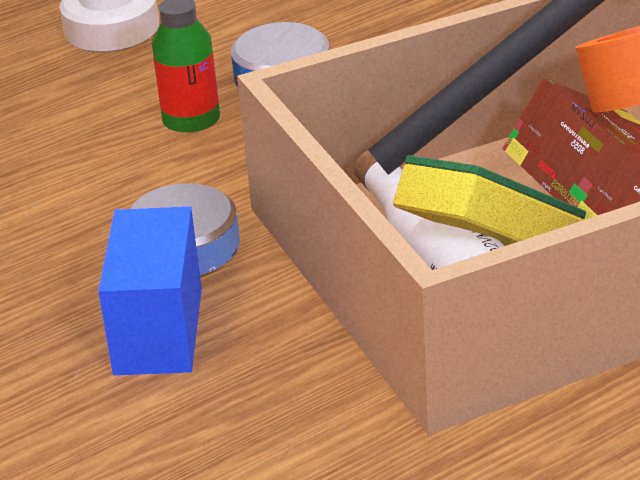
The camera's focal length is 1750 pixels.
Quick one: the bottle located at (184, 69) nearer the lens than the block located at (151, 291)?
No

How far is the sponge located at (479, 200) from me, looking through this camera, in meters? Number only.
1.16

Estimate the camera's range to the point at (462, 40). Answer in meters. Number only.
1.35

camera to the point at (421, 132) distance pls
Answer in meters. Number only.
1.29

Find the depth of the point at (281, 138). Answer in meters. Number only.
1.25

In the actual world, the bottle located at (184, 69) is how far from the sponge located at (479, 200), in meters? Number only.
0.37

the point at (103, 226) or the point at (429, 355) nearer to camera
point at (429, 355)

